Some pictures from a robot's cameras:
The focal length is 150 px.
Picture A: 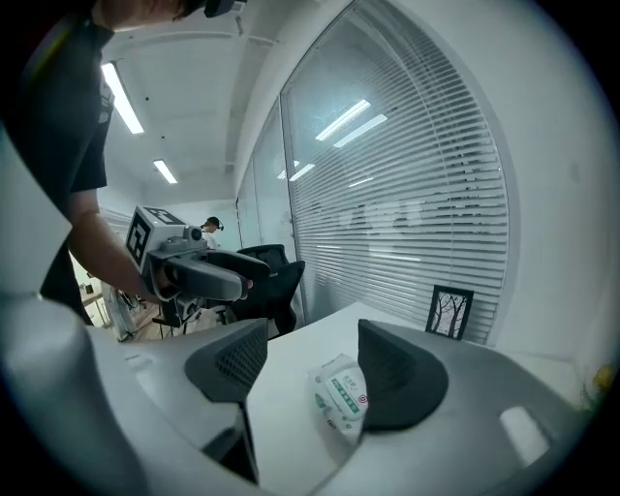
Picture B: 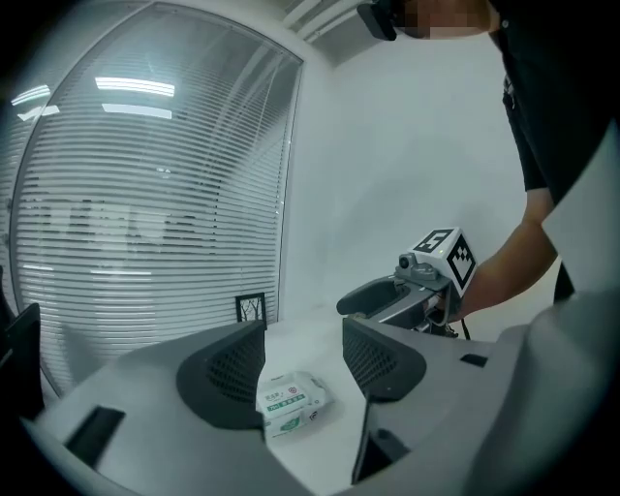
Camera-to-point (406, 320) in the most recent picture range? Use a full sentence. Point (406, 320) in the most recent picture appears at a camera distance of 12.7 cm.
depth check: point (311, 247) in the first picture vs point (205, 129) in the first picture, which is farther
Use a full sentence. Out of point (311, 247) in the first picture and point (205, 129) in the first picture, the one further from the camera is point (205, 129) in the first picture.
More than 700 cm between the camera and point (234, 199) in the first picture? no
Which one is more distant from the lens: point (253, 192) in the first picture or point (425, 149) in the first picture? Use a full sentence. From the camera's viewpoint, the farther of point (253, 192) in the first picture and point (425, 149) in the first picture is point (253, 192) in the first picture.
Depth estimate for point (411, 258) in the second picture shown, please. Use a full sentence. Relative to the camera, point (411, 258) in the second picture shown sits at a depth of 18.5 cm.
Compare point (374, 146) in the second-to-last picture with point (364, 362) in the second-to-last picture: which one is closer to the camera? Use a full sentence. Between point (374, 146) in the second-to-last picture and point (364, 362) in the second-to-last picture, the lens is nearest to point (364, 362) in the second-to-last picture.
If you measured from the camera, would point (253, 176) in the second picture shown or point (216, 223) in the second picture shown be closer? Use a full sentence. Of point (253, 176) in the second picture shown and point (216, 223) in the second picture shown, the camera is closer to point (216, 223) in the second picture shown.
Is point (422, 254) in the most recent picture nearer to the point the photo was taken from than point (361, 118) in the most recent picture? yes
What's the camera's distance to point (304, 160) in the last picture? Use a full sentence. Looking through the camera, point (304, 160) in the last picture is about 67.5 cm away.
